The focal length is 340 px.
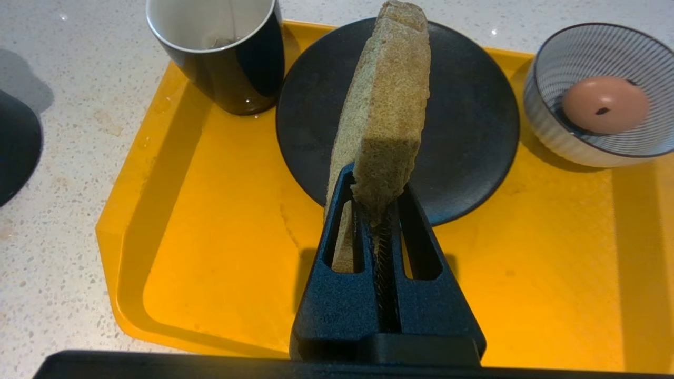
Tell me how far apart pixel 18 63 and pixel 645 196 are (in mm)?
571

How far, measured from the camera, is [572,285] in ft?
0.828

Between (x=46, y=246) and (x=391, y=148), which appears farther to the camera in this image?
(x=46, y=246)

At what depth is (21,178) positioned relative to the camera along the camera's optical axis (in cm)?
28.5

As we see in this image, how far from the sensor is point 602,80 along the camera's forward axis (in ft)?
0.853

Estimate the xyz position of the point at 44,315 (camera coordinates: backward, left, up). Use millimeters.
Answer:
(-252, 223, -95)

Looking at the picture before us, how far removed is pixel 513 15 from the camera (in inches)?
13.07

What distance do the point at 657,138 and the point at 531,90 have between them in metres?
0.098

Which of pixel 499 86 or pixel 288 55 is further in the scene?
pixel 288 55

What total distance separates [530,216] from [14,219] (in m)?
0.425

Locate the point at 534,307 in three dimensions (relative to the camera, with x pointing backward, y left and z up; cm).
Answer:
(-24.7, -14.4, -8.7)

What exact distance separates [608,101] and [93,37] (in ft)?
1.552

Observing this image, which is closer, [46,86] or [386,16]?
[386,16]

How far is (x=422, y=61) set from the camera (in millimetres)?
87

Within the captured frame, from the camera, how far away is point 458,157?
27.2 cm

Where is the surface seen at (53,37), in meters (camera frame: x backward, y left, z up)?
(-0.342, 0.292, 0.155)

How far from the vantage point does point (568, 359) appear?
9.28 inches

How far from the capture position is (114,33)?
1.126 ft

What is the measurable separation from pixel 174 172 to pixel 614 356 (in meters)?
0.358

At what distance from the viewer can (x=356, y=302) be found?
0.075 meters

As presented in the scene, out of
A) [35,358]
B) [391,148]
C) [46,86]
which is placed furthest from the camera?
[46,86]

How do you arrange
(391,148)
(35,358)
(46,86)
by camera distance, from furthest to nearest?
(46,86)
(35,358)
(391,148)

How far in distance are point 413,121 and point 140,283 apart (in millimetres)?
256
